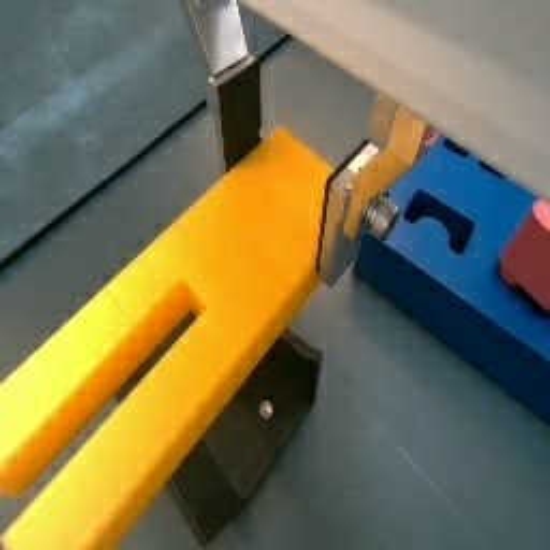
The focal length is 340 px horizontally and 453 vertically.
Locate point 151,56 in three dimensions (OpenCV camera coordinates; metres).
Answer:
(-0.137, -0.190, 0.387)

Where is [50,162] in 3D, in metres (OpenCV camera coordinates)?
(-0.226, -0.087, 0.343)

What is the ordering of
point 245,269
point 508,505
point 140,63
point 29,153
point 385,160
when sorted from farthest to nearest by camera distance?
point 140,63, point 29,153, point 508,505, point 245,269, point 385,160

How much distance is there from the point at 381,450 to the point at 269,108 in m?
0.315

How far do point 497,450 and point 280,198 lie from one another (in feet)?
0.729

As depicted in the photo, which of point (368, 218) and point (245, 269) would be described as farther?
point (245, 269)

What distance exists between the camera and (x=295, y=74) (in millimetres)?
443

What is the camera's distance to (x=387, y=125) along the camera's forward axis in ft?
0.371

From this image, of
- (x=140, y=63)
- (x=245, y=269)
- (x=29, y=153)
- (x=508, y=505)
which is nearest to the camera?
(x=245, y=269)

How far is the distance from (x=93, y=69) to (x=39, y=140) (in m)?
0.081

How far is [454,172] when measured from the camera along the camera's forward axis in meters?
0.292

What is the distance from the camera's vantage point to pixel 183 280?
0.137m

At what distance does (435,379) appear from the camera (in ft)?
0.877

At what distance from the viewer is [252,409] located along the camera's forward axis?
10.15 inches

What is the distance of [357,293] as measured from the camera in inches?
11.96

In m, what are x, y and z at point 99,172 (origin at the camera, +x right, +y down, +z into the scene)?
(-0.184, -0.084, 0.364)

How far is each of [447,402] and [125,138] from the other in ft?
1.228

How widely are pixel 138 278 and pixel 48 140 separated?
0.290 meters

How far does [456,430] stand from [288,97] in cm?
33.1

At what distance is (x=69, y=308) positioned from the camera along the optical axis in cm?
31.0

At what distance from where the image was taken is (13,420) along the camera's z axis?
11.3 centimetres

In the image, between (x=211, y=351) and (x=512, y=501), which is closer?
(x=211, y=351)

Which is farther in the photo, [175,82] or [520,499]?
[175,82]
